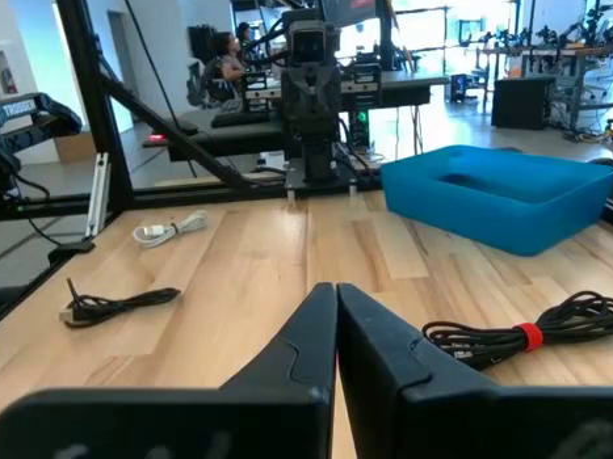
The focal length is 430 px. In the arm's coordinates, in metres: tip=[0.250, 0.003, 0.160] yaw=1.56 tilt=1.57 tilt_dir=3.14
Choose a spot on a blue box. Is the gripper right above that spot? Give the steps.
Blue box: pixel (495, 201)
Spot straight below the gripper: below the image
Offset right in the image ~ 0.199 m
Offset up in the image ~ 0.359 m
Image right, in the arm's axes = (cos(yaw), sin(yaw)) = (cos(1.56), sin(1.56)) = (0.011, 1.000)
Image up, in the arm's axes = (-sin(yaw), cos(yaw)) = (-1.000, 0.011)
Move = offset right * image right + offset up * image up = 0.199 * (0.011, 1.000) + 0.359 * (-1.000, 0.011) = (-0.357, 0.203) m
Target = tip + move = (0.250, 0.003) + (-0.357, 0.203) = (-0.107, 0.206) m
Distance to move = sqrt((-0.357)**2 + 0.203**2) = 0.411 m
Lined up (within 0.02 m)? 0.411 >= 0.02, so no
